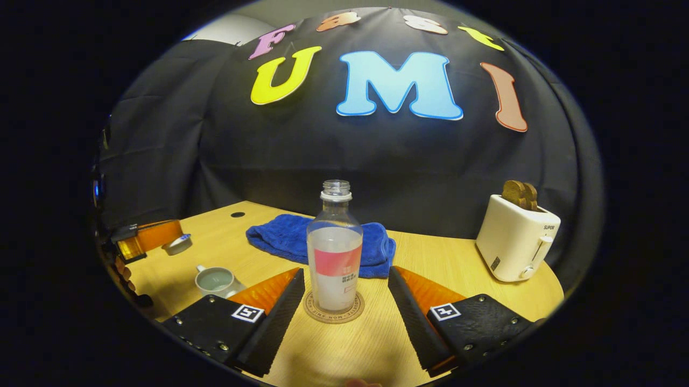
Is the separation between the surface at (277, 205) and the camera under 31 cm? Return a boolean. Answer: false
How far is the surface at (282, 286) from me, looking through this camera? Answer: 10.6 cm
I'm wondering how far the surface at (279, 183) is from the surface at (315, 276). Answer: 48.5 cm
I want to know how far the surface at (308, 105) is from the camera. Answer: 46.1 cm
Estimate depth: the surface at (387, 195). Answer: 44.6 cm
